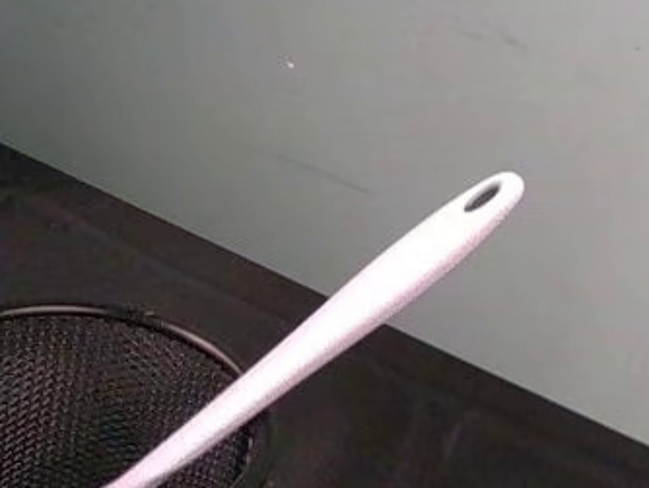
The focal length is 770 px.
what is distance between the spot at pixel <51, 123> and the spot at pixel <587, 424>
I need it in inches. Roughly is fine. 28
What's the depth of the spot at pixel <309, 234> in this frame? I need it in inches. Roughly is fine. 32
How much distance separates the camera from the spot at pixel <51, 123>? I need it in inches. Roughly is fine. 36
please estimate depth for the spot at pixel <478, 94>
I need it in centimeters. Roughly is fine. 70
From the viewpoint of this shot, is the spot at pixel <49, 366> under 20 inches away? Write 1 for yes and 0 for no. 1
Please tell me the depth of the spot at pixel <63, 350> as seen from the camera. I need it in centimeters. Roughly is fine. 22
